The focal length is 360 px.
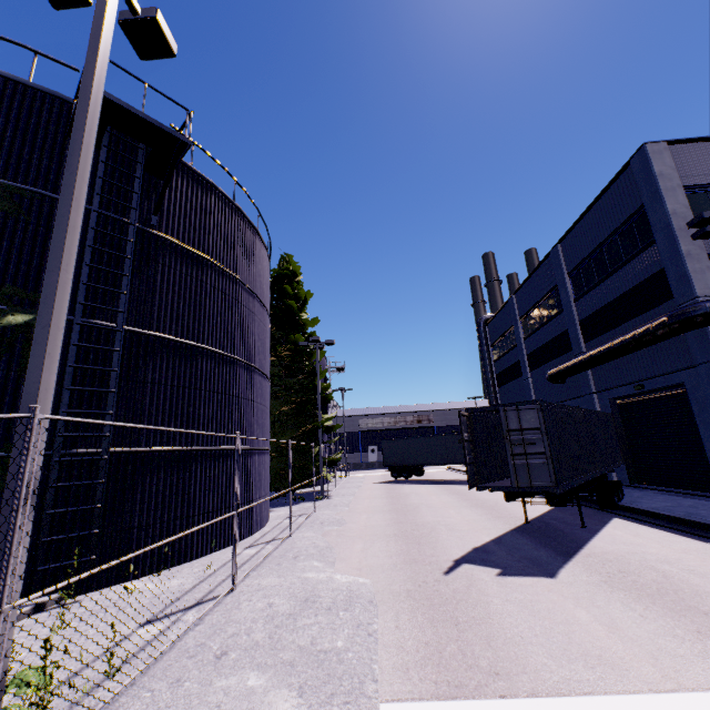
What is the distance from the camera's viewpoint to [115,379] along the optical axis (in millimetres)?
8594

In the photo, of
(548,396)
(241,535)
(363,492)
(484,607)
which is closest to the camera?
(484,607)

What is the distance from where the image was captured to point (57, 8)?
5.79m

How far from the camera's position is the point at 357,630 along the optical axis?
211 inches

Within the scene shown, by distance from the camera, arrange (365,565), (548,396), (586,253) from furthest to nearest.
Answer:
(548,396) → (586,253) → (365,565)

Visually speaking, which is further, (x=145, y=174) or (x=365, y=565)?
(x=145, y=174)

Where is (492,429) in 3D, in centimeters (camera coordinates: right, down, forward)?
(466, 255, 1208)

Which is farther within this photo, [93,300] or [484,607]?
[93,300]

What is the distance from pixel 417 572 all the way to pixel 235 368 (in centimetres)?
845

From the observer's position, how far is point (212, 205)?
12625 mm

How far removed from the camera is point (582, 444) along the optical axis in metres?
12.1

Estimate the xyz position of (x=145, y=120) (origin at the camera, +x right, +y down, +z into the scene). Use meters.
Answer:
(-5.35, -6.00, 9.08)

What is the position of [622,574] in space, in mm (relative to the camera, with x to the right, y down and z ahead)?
(5398, 4414, 7152)

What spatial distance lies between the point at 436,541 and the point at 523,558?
2.64 meters

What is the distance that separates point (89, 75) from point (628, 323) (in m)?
21.9

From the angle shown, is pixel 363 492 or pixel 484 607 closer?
pixel 484 607

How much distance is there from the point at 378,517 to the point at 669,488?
1362 centimetres

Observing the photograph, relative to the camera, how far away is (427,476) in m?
34.8

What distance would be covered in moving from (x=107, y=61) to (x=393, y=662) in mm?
9132

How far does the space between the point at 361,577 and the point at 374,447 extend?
2128 inches

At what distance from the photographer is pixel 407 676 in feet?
14.3

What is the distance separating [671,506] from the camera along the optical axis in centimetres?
1209

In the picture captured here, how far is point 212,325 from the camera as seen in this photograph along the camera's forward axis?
38.4 ft
